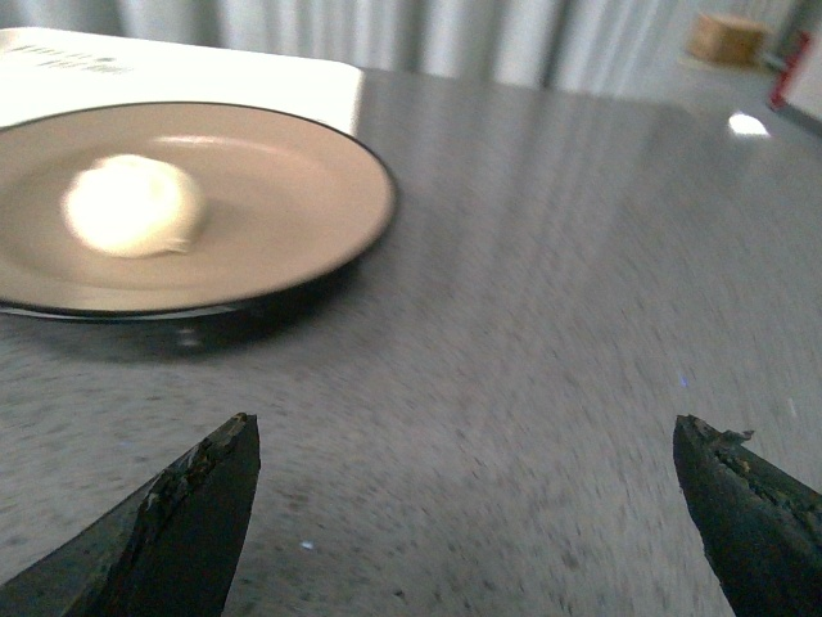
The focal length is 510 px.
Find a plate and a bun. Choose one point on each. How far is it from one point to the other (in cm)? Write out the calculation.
Plate: pixel (308, 193), depth ~ 30.8 cm
Bun: pixel (132, 206), depth ~ 22.7 cm
Gap across the image ~ 6.7 cm
Depth gap = 30.8 - 22.7 = 8.1 cm
Distance = sqrt(gap across the image**2 + depth gap**2) = sqrt(6.7**2 + 8.1**2) = 10.5 cm
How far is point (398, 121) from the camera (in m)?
0.516
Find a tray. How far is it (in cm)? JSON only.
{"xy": [256, 80], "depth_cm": 55.1}
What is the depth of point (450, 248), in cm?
33.6
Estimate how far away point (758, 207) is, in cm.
45.5
